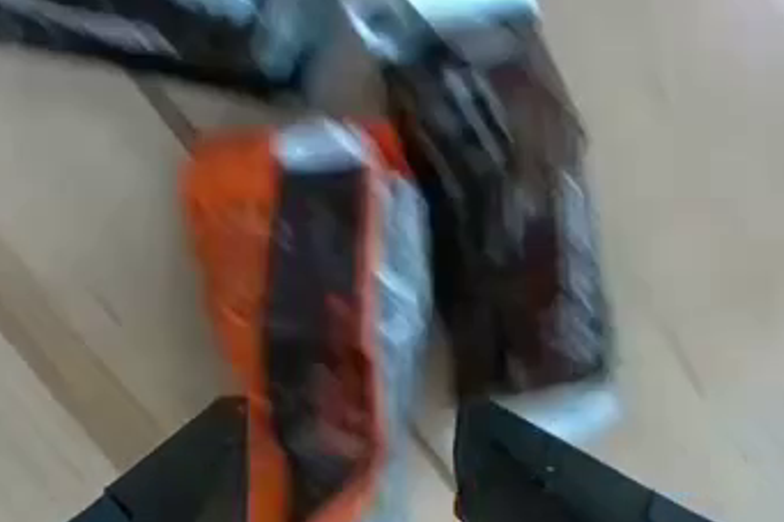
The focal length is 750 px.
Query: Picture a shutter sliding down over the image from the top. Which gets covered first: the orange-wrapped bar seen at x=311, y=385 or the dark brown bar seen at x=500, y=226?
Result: The dark brown bar
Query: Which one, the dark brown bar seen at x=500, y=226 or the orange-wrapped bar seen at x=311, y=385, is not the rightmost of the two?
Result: The orange-wrapped bar
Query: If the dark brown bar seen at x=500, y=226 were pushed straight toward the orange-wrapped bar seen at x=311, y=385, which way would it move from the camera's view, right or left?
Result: Left
